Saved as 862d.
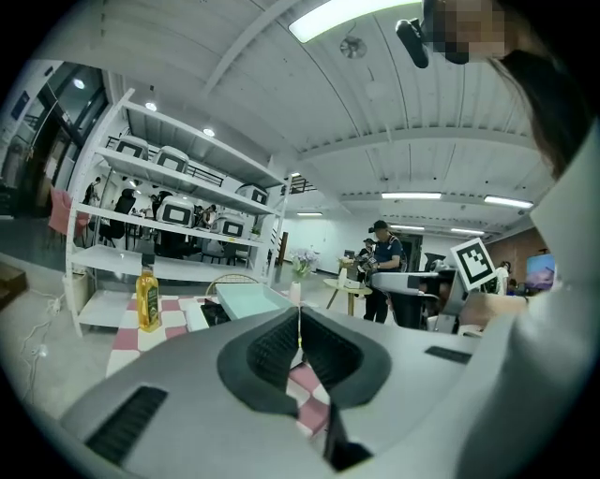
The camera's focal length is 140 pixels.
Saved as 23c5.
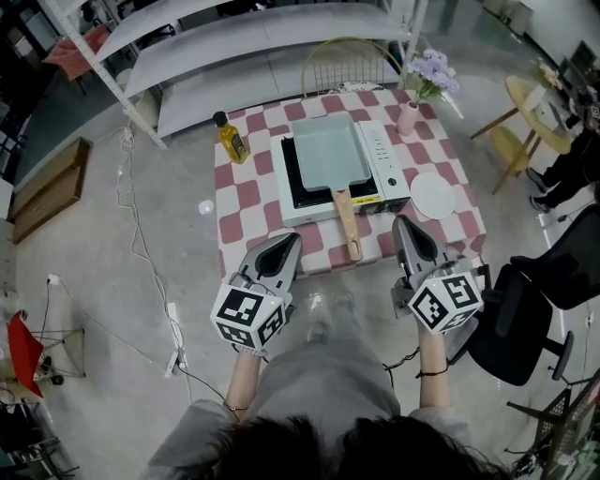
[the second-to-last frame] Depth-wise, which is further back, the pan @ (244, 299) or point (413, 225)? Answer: point (413, 225)
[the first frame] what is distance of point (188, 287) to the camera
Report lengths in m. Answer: 1.43 meters
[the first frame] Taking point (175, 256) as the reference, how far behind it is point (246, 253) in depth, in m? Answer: 0.70 meters
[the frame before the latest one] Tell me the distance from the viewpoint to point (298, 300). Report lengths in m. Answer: 0.60 meters
